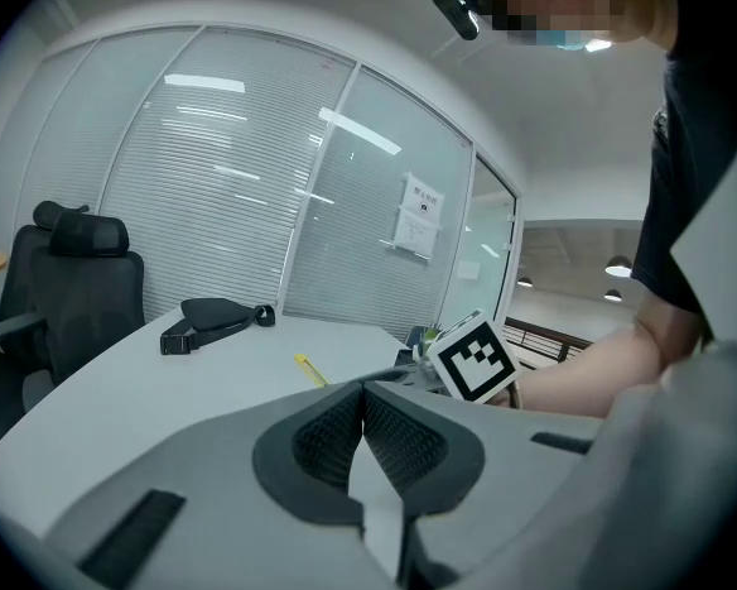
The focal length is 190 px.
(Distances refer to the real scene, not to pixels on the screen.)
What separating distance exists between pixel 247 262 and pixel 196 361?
1.827ft

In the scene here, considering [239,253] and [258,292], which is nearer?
[239,253]

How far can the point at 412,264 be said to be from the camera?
116.4 cm

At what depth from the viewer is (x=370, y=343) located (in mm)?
815

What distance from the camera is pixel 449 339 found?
14.8 centimetres

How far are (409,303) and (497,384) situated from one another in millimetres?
1090

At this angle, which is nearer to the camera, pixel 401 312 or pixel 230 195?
pixel 230 195

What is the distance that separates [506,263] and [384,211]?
157.4 cm

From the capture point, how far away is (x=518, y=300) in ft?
16.536

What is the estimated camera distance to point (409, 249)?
1129 mm

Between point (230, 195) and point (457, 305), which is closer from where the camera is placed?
point (230, 195)

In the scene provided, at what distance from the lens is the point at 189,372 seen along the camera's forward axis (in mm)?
289

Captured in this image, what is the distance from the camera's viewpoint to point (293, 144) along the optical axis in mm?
734

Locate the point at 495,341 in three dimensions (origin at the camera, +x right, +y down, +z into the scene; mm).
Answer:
(105, 39, 140)

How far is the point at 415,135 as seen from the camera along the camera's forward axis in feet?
3.306

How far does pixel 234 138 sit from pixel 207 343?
0.901 meters

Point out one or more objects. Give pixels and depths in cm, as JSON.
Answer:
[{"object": "paper notice", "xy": [423, 212], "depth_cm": 112.2}]

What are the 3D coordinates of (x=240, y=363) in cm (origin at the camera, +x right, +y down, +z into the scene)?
(-31.3, 17.1, 39.8)
